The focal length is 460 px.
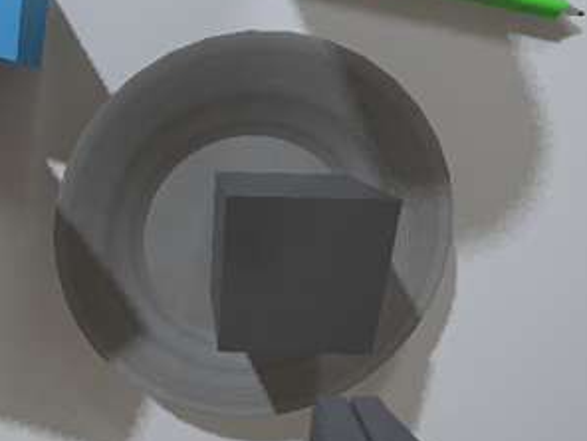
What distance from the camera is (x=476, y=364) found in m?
0.267

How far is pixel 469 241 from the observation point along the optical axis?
24.8cm

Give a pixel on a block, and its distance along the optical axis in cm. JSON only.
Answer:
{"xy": [300, 263], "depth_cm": 16.2}

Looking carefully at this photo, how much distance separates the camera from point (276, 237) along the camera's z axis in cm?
15.8

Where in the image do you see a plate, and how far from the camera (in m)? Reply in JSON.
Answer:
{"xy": [165, 205], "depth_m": 0.205}

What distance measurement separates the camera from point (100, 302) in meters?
0.196

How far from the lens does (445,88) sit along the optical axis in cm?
22.7

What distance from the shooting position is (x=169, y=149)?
19.7 centimetres

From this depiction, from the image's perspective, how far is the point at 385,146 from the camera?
0.211 metres
